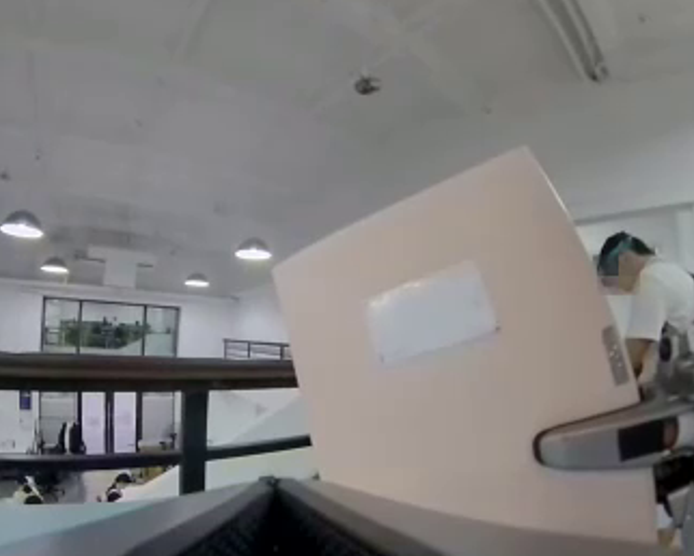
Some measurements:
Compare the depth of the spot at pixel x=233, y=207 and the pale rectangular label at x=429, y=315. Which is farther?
spot at pixel x=233, y=207
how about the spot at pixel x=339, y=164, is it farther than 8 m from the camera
no
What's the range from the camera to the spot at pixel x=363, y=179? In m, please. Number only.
4.433
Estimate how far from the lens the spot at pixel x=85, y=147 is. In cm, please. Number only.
297.0
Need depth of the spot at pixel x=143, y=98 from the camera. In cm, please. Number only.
268.1
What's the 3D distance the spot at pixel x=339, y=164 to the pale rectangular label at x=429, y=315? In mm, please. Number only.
4246
